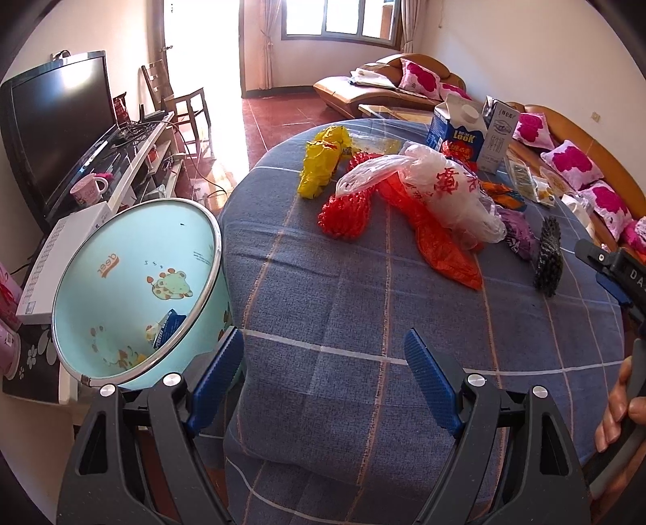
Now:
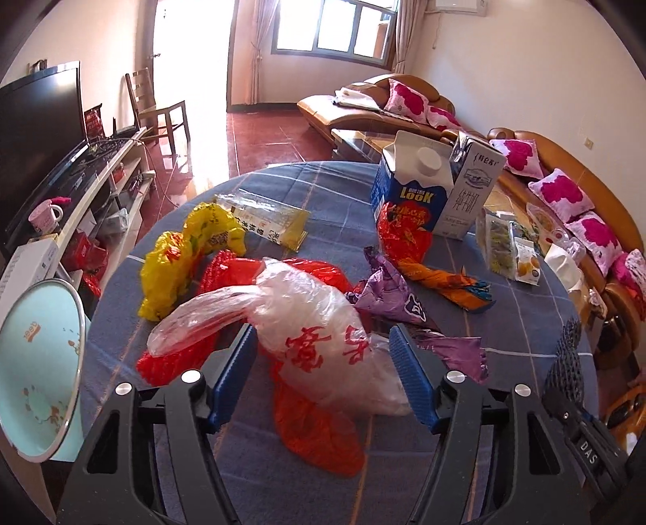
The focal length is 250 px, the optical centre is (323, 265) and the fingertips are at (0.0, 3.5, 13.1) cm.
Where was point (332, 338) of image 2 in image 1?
[460, 173]
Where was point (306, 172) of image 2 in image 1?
[376, 124]
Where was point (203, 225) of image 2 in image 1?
[340, 136]
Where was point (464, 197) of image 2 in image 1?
[494, 140]
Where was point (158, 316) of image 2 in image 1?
[320, 189]
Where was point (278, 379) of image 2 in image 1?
[421, 218]
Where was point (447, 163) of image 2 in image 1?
[481, 116]
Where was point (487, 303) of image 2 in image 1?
[522, 205]
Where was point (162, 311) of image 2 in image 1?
[323, 185]
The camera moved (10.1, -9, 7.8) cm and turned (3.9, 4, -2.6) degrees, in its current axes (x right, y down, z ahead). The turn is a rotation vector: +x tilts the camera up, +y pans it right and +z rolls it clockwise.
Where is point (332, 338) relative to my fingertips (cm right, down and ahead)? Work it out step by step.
Same point in image 1: (460, 173)
Lens distortion: too large to triangulate
Estimated depth ≈ 10.7 cm
Right of the camera = (x - centre x) * depth / focal length = (332 - 323) * 10.7 / 250 = 0.4 cm
Down from the camera = (y - centre y) * depth / focal length = (338 - 265) * 10.7 / 250 = 3.1 cm
From the fingertips = (right, down, depth) - fingertips = (0.4, 3.1, 10.7) - (0.0, 3.5, 13.1) = (0.4, -0.4, -2.4) cm
Would the fingertips close on that exact spot? yes
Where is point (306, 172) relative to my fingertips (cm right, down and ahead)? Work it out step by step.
Same point in image 1: (376, 124)
Lens distortion: too large to triangulate
Estimated depth ≈ 33.2 cm
Right of the camera ≈ -2.4 cm
Down from the camera ≈ -13.0 cm
From the fingertips = (right, down, depth) - fingertips = (-2.4, -13.0, 33.2) - (0.0, 3.5, 13.1) = (-2.4, -16.5, 20.1) cm
Would the fingertips close on that exact spot? no
